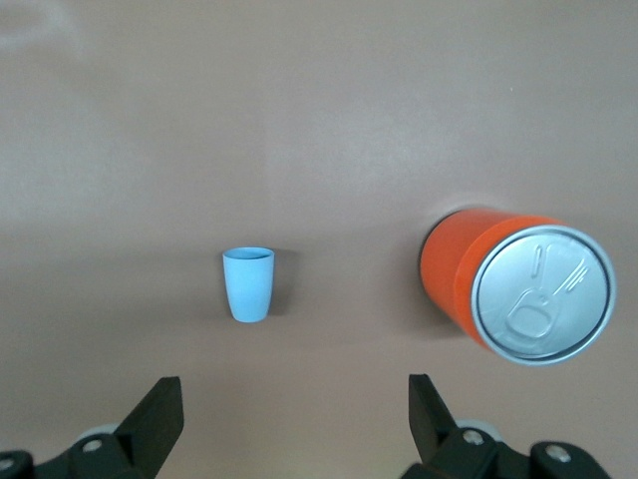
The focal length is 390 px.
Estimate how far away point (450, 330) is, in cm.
65.8
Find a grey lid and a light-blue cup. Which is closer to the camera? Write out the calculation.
Grey lid: pixel (543, 289), depth ≈ 43.4 cm
Light-blue cup: pixel (249, 266), depth ≈ 58.5 cm
Comparison: 43.4 < 58.5
Closer: grey lid
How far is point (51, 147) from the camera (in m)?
0.615
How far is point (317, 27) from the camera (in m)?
0.587
